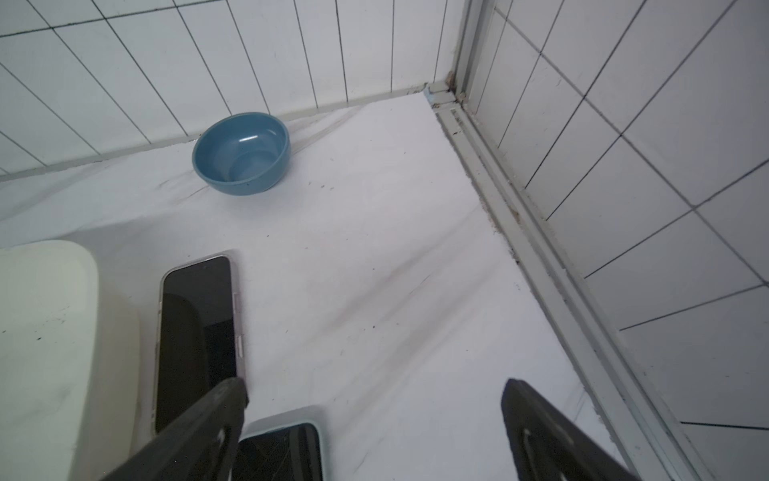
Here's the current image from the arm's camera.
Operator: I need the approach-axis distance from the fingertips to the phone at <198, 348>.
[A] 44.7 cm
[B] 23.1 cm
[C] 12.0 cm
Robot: [C]
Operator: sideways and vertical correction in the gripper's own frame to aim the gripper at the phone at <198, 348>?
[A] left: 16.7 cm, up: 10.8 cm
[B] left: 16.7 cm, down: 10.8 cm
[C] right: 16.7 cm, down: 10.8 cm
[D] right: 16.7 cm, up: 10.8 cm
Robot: [B]
